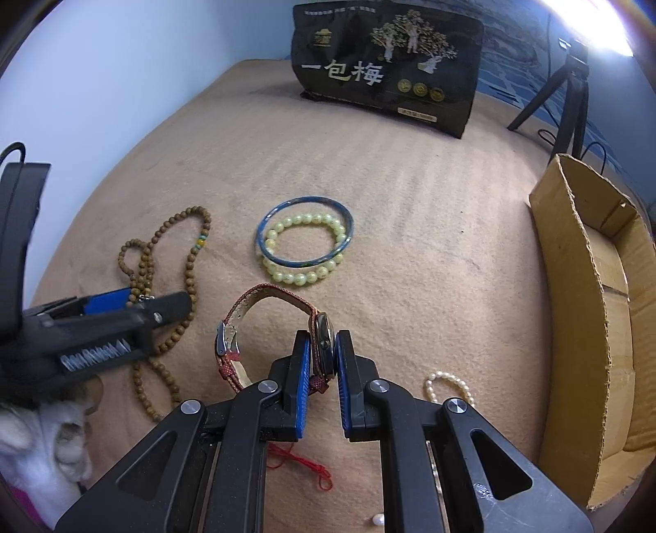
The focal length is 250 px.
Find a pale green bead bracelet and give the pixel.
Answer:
(303, 250)

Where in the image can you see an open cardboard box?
(591, 328)

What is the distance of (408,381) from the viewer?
125 mm

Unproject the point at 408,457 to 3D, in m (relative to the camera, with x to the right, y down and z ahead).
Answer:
(0.020, 0.044, 0.045)

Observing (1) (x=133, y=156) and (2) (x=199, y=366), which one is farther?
(1) (x=133, y=156)

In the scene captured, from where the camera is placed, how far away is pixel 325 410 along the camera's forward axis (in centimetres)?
12.3

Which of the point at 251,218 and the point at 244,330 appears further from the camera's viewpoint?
the point at 251,218

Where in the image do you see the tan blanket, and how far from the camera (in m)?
(410, 197), 0.185 m

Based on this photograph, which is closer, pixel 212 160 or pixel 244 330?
pixel 244 330

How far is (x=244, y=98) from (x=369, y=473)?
1.525ft

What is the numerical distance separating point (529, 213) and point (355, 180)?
16.5cm

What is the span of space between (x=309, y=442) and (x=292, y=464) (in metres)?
0.017

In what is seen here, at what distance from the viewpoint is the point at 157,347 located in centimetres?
14.8

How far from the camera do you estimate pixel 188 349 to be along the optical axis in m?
0.146

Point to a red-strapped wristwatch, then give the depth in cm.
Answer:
[323, 344], 10.3 cm

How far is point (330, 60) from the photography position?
22.7 cm

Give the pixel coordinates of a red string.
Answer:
(299, 458)

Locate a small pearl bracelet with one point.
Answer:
(449, 386)

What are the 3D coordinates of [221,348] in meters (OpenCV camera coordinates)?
(-0.047, 0.035, 0.108)

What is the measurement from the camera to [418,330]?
138mm

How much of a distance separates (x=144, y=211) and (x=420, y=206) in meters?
0.268

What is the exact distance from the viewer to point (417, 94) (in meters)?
0.208

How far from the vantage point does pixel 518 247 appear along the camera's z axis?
0.507 feet
